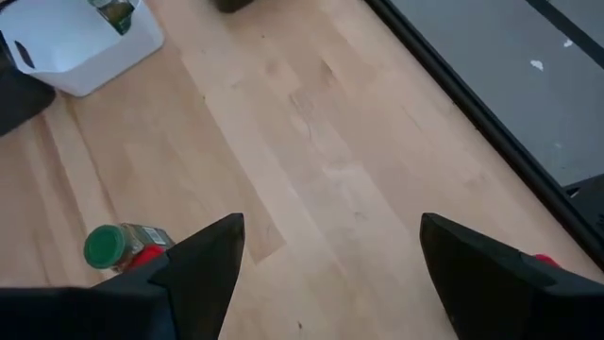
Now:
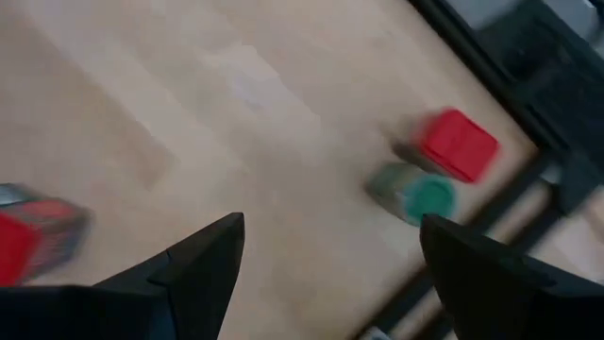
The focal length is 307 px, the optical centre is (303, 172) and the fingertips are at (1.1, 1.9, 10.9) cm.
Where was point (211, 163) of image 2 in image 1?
[312, 254]
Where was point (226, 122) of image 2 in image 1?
[332, 223]
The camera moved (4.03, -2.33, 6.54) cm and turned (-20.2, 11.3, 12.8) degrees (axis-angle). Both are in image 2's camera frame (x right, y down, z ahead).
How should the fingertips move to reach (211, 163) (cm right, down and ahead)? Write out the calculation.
Same point in image 1: (312, 254)
Lens distortion: small
Without the rotation = (312, 254) rotated by (20.2, -11.3, -12.8) degrees = (257, 147)
Disparity in x = 257 - 211 = 46 px
Pixels from centre = 257 - 303 = -46 px
Depth = (focal length × move right - pixels from centre × move ahead) / disparity = (307 × 4.03 - (-46) × 6.54) / 46 = (1237.21 - (-300.84)) / 46 = 1538.05 / 46 = 33.4 cm
Right of the camera = (x - centre x) × depth / focal length = (211 - 303) × 33.4 / 307 = -10.0 cm
Down from the camera = (y - centre y) × depth / focal length = (163 - 172) × 33.4 / 307 = -1.0 cm
Offset = (right, down, depth) - fingertips = (-10.0, -1.0, 33.4) - (1.1, 1.9, 10.9) = (-11.1, -2.9, 22.5) cm
Between the fingers? no
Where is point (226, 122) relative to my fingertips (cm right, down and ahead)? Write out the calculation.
Same point in image 1: (332, 223)
Lens distortion: small
Without the rotation = (332, 223) rotated by (20.2, -11.3, -12.8) degrees = (269, 113)
Disparity in x = 269 - 226 = 43 px
Pixels from centre = 269 - 303 = -34 px
Depth = (focal length × move right - pixels from centre × move ahead) / disparity = (307 × 4.03 - (-34) × 6.54) / 43 = (1237.21 - (-222.36)) / 43 = 1459.57 / 43 = 33.9 cm
Right of the camera = (x - centre x) × depth / focal length = (226 - 303) × 33.9 / 307 = -8.5 cm
Down from the camera = (y - centre y) × depth / focal length = (122 - 172) × 33.9 / 307 = -5.5 cm
Offset = (right, down, depth) - fingertips = (-8.5, -5.5, 33.9) - (1.1, 1.9, 10.9) = (-9.6, -7.4, 23.0) cm
Between the fingers? no
